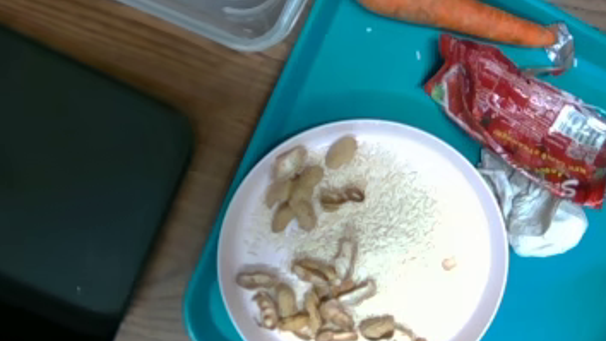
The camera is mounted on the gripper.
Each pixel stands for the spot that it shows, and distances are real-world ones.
how far point (266, 62) from point (368, 314) about 0.178 m
Point (368, 314) — depth? about 0.368 m
Estimate the distance between the camera and point (468, 38). about 0.345 m
I want to know how far point (98, 165) is from the camera. about 0.371 m
Guess how far point (439, 163) is from the lens. about 0.349 m
Distance of point (497, 323) from the lens? about 0.374 m
